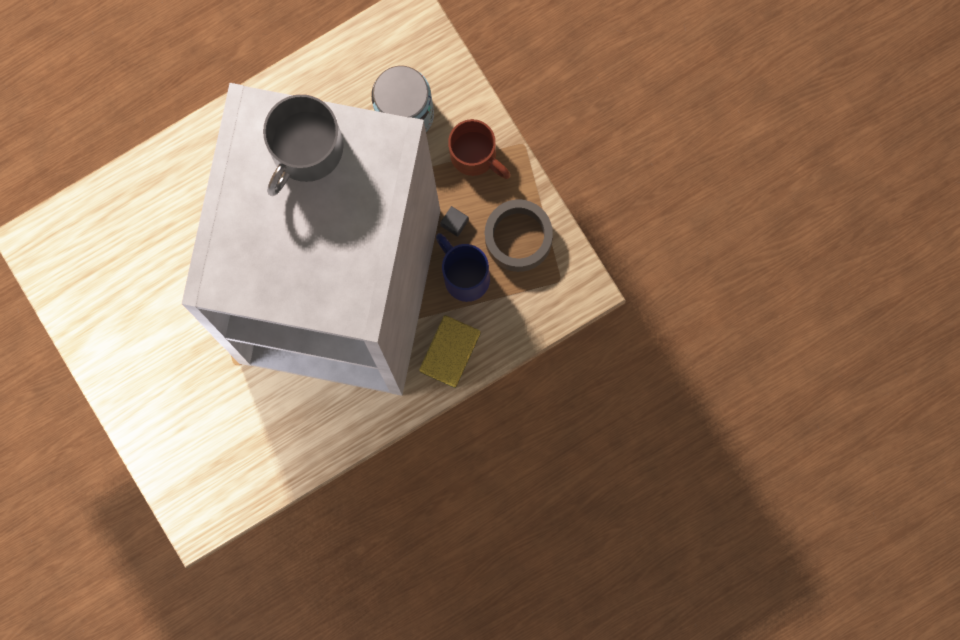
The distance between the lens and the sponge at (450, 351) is 3.48 metres.
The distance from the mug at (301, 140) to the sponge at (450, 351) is 0.63 metres.
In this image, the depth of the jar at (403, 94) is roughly 3.42 metres.
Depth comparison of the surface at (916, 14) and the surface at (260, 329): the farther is the surface at (916, 14).
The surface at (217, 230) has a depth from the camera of 2.93 metres.
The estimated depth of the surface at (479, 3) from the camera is 4.25 metres.
